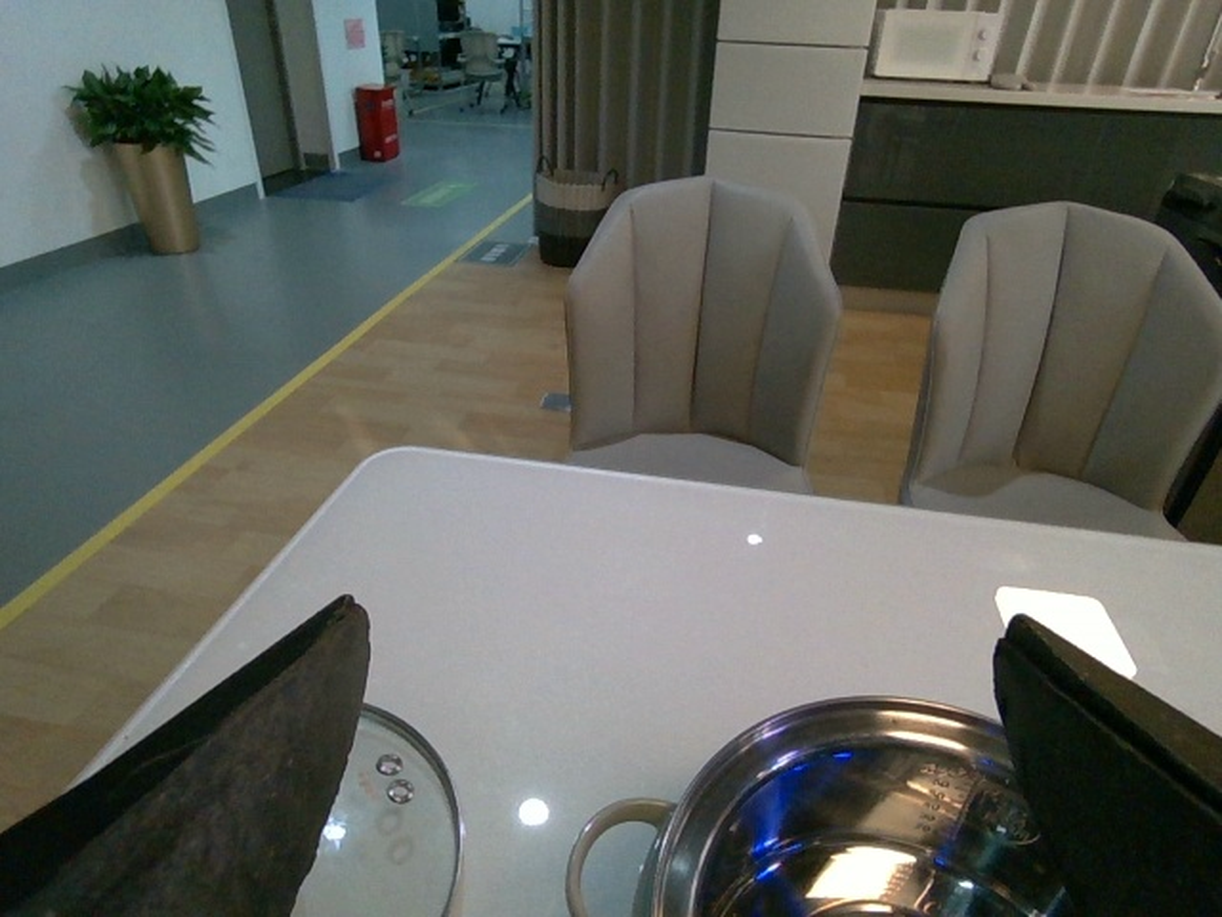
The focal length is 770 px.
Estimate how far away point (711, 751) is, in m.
0.528
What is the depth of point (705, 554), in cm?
71.7
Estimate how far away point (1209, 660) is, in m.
0.612
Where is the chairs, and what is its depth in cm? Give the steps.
Position in the image: (697, 325)
Opposite edges: (565, 312), (832, 344)
Size in pixels = √((832 − 565)² + (344 − 312)²) = 269 px
Actual size ≈ 46.2 cm
Depth = focal length × actual size ÷ size in pixels = 770 × 46.2 ÷ 269 = 132.2 cm
